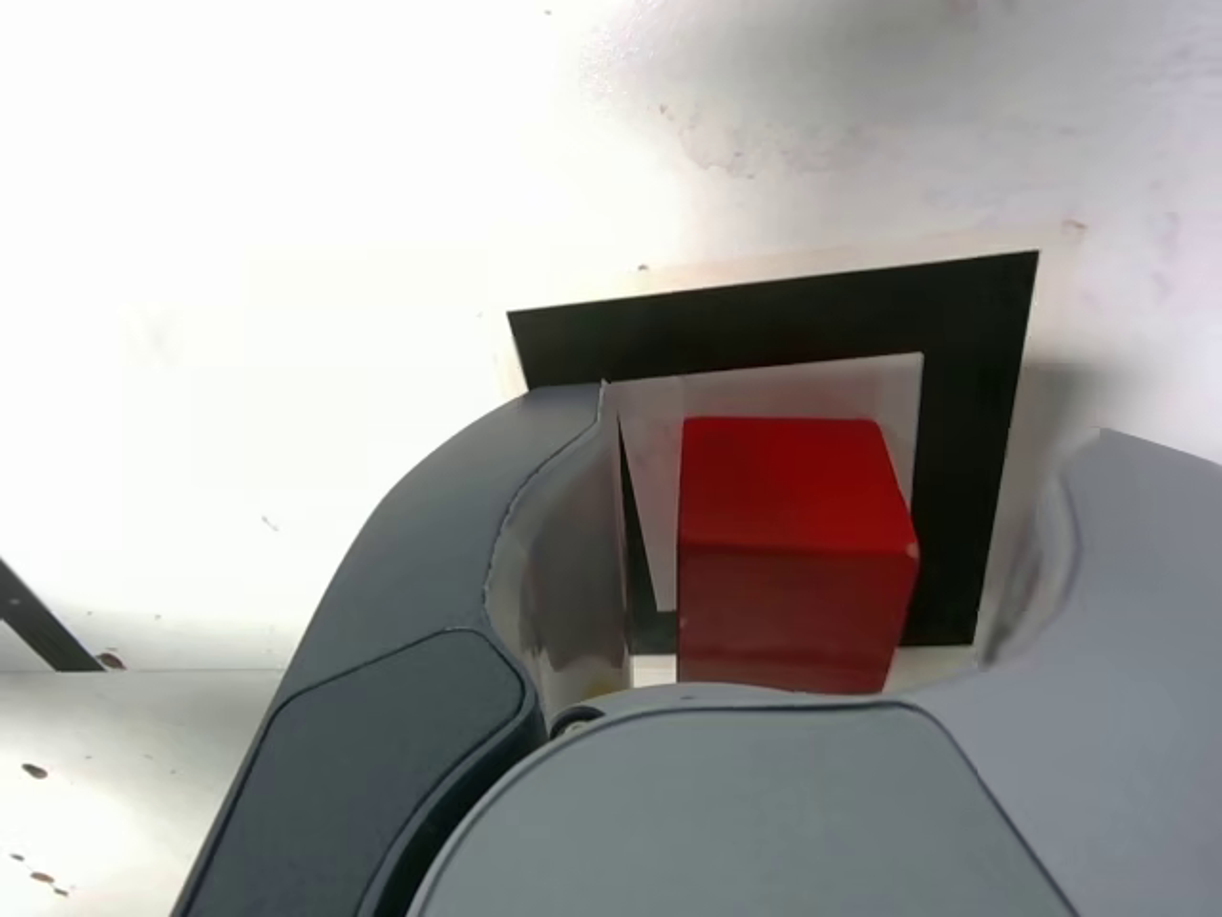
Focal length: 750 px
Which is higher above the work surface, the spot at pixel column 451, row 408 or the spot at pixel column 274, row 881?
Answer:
Of the spot at pixel column 451, row 408 and the spot at pixel column 274, row 881, the spot at pixel column 274, row 881 is higher.
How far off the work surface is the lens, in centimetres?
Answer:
The camera is 13.2 centimeters above the work surface.
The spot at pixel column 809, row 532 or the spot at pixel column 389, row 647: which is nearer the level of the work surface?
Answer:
Of the spot at pixel column 809, row 532 and the spot at pixel column 389, row 647, the spot at pixel column 809, row 532 is lower.
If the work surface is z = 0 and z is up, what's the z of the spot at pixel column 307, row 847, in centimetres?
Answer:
Relative to the work surface, the height of the spot at pixel column 307, row 847 is 10.7 centimeters.
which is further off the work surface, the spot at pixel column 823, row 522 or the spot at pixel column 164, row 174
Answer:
The one that's higher is the spot at pixel column 823, row 522.
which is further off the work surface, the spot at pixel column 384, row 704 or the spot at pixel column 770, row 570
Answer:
Of the spot at pixel column 384, row 704 and the spot at pixel column 770, row 570, the spot at pixel column 384, row 704 is higher.
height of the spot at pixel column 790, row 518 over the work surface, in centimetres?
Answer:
Measured up from the work surface, the spot at pixel column 790, row 518 is at 3.1 centimeters.
